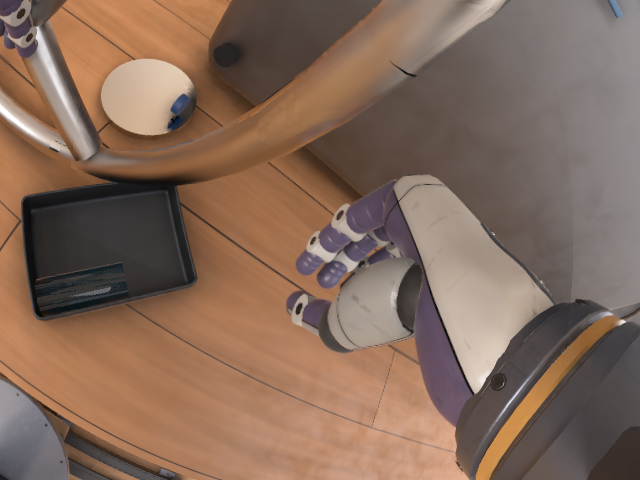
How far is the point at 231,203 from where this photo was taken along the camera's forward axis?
38.8cm

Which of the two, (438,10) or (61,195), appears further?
(61,195)

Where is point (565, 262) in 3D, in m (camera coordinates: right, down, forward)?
(0.401, 0.037, 0.420)

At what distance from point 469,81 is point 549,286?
41.2 centimetres

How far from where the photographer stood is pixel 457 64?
274 millimetres

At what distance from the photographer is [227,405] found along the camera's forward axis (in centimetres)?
31.4

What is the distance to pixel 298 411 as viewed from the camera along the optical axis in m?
0.36

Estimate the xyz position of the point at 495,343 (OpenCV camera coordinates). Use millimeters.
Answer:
(41, 24, 65)

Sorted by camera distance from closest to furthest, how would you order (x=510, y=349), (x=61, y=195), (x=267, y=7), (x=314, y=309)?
(x=510, y=349)
(x=314, y=309)
(x=61, y=195)
(x=267, y=7)

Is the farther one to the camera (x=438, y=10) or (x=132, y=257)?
(x=132, y=257)

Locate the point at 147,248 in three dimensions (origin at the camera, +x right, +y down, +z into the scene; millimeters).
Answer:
(-184, 9, 310)

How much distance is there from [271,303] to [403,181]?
0.29 m

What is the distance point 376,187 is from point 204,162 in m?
0.33

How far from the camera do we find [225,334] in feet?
1.11

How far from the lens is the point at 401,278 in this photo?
0.10 metres

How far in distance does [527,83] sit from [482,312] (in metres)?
0.31

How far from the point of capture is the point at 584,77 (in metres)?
0.22

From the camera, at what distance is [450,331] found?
0.07 metres

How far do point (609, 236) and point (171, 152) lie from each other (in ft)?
1.79

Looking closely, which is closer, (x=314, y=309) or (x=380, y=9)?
(x=380, y=9)

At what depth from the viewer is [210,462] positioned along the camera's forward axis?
0.28 meters

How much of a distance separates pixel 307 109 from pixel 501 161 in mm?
324

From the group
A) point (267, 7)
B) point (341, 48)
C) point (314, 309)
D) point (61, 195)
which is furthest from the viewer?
point (267, 7)
